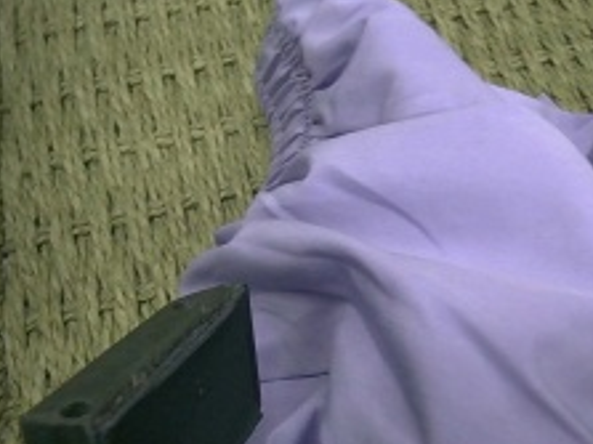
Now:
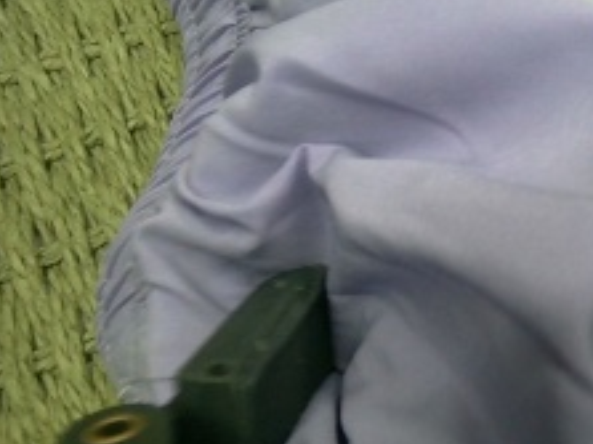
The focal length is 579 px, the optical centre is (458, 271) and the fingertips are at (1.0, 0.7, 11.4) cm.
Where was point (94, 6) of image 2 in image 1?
[202, 100]
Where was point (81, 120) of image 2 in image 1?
[182, 188]
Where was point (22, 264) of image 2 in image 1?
[123, 297]
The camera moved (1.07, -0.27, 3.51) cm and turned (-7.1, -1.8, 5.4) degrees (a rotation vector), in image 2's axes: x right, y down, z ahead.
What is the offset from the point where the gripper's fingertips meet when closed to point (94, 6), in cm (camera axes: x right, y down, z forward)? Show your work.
Match in image 1: (202, 100)
Lens distortion: small
Without the rotation = (202, 100) rotated by (7.1, 1.8, -5.4) degrees = (194, 47)
Parallax in x = 194 − 94 = 100 px
Pixels from centre = 194 − 458 = -264 px
Depth = (focal length × move right − pixels from centre × move ahead) ÷ parallax = (579 × 1.07 − (-264) × 3.51) ÷ 100 = (619.53 − (-926.64)) ÷ 100 = 1546.17 ÷ 100 = 15.5 cm
Right of the camera ≈ -9.9 cm
Down from the camera ≈ -7.2 cm
Offset = (right, down, depth) − fingertips = (-9.9, -7.2, 15.5) − (1.0, 0.7, 11.4) = (-10.9, -7.9, 4.1) cm
Between the fingers? no
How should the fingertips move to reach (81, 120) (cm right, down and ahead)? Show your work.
Match in image 1: (182, 188)
Lens distortion: small
Without the rotation = (182, 188) rotated by (7.1, 1.8, -5.4) degrees = (188, 141)
Parallax in x = 188 − 81 = 107 px
Pixels from centre = 188 − 458 = -270 px
Depth = (focal length × move right − pixels from centre × move ahead) ÷ parallax = (579 × 1.07 − (-270) × 3.51) ÷ 107 = (619.53 − (-947.7)) ÷ 107 = 1567.23 ÷ 107 = 14.6 cm
Right of the camera = (x − centre x) × depth ÷ focal length = (81 − 458) × 14.6 ÷ 579 = -9.5 cm
Down from the camera = (y − centre y) × depth ÷ focal length = (120 − 271) × 14.6 ÷ 579 = -3.8 cm
Offset = (right, down, depth) − fingertips = (-9.5, -3.8, 14.6) − (1.0, 0.7, 11.4) = (-10.5, -4.5, 3.2) cm
Between the fingers? no
